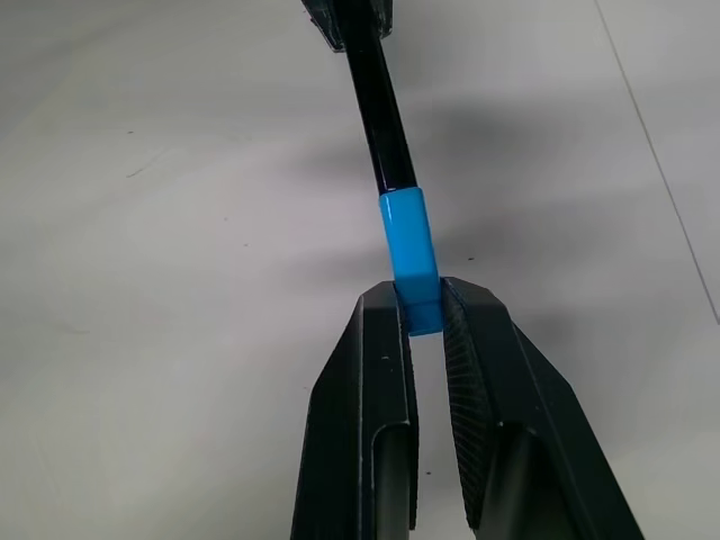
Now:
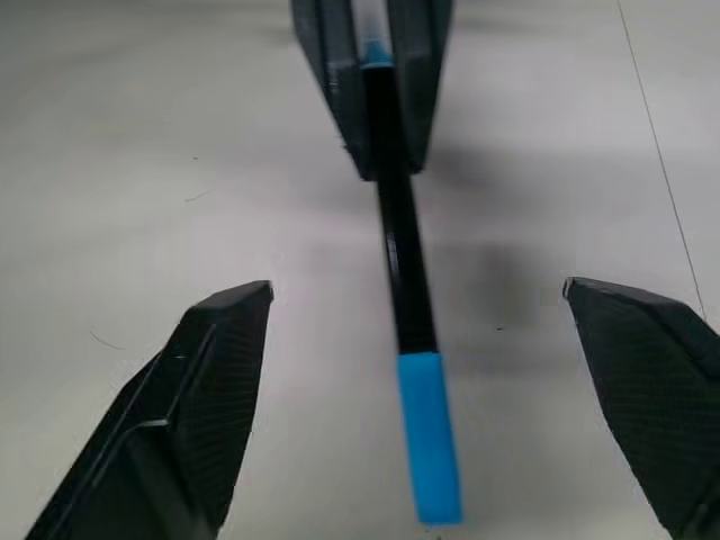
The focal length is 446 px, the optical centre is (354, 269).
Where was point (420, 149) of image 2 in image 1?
moved
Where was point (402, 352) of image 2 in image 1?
moved
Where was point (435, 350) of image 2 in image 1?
moved
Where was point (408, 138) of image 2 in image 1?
moved
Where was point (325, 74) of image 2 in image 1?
moved
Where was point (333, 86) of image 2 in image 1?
moved
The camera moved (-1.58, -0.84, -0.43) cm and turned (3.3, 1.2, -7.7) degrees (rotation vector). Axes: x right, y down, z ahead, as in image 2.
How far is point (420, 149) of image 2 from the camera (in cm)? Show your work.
Same point in image 1: it moved, so can't triangulate
Depth ≈ 12.6 cm
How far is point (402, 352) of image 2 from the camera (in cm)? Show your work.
Same point in image 1: it moved, so can't triangulate
Depth ≈ 11.8 cm
